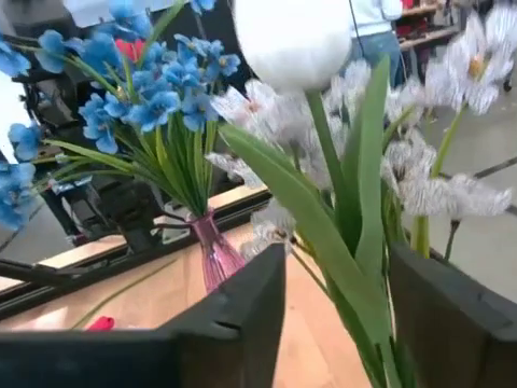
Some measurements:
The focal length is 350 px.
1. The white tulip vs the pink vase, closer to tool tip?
white tulip
